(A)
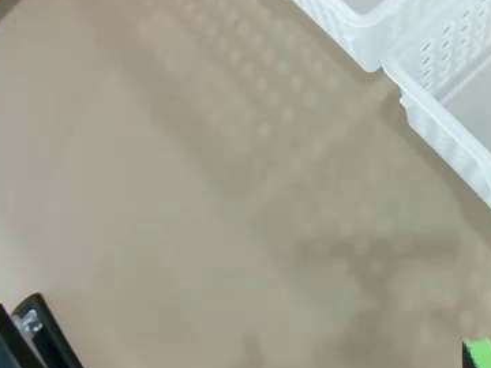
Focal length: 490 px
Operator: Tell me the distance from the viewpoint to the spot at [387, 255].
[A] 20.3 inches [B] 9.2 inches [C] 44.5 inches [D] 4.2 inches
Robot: B
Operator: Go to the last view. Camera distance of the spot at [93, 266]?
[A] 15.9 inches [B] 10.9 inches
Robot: B
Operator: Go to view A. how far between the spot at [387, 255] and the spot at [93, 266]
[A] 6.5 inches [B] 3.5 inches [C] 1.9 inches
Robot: A
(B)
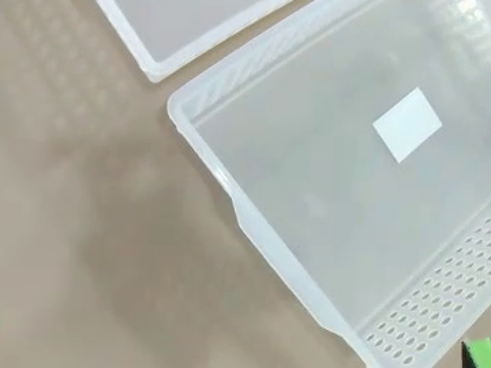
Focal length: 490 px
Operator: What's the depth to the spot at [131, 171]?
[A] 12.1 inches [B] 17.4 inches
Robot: A
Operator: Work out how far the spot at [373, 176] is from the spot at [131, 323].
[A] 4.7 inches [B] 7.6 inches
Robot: B
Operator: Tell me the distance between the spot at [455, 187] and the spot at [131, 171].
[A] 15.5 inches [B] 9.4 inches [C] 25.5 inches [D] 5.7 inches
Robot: B
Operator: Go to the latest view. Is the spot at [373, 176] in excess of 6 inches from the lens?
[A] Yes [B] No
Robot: A
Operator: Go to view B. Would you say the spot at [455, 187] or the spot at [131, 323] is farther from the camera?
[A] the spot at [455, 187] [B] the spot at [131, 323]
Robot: A
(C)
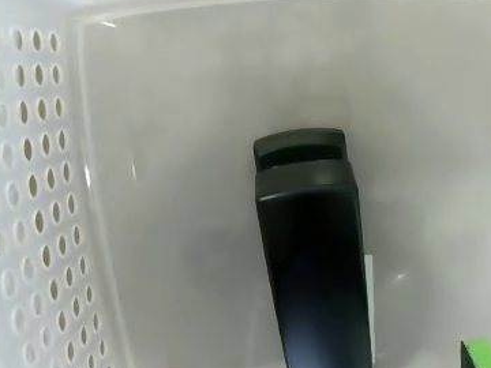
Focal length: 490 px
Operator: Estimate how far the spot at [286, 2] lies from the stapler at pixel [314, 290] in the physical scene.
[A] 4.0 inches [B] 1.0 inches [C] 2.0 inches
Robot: A
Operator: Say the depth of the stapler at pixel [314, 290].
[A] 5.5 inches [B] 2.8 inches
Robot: A
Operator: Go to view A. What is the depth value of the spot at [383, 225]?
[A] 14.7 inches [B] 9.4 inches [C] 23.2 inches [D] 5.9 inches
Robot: B
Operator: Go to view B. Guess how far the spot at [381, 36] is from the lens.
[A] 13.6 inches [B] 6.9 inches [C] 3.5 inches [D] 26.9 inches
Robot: A
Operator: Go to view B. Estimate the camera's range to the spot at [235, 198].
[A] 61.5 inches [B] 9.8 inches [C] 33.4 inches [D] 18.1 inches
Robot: B
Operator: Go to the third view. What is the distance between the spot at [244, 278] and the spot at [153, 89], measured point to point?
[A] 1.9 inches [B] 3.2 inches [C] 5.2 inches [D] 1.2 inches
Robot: B
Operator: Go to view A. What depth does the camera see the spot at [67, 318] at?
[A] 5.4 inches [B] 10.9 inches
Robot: B
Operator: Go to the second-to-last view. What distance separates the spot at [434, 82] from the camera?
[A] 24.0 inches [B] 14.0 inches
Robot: B
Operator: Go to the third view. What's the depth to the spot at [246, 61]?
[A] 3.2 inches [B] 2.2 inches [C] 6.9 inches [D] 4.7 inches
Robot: C
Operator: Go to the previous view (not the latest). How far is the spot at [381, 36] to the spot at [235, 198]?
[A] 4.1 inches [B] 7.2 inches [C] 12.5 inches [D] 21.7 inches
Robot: B
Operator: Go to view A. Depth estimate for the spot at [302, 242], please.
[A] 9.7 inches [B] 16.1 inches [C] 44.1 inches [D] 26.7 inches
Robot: A
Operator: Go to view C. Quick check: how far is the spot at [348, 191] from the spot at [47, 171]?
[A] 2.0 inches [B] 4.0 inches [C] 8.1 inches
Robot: B
